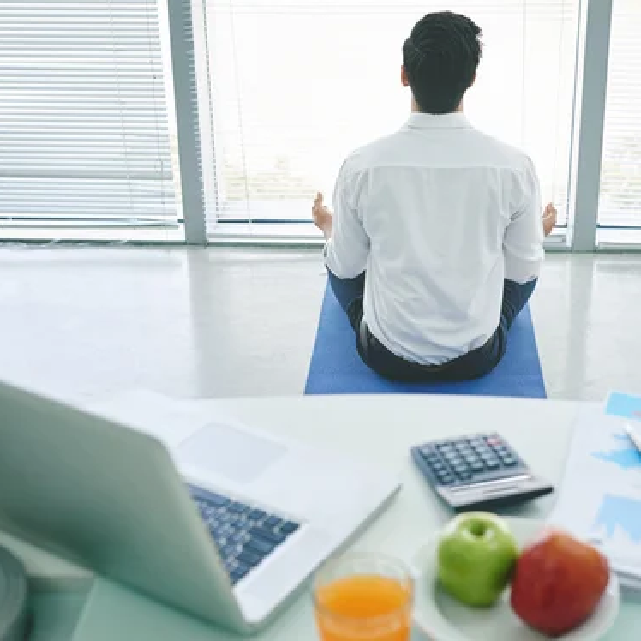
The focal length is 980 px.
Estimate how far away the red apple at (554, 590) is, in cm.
87.9
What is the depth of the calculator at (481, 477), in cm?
116.3
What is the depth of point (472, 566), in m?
0.918
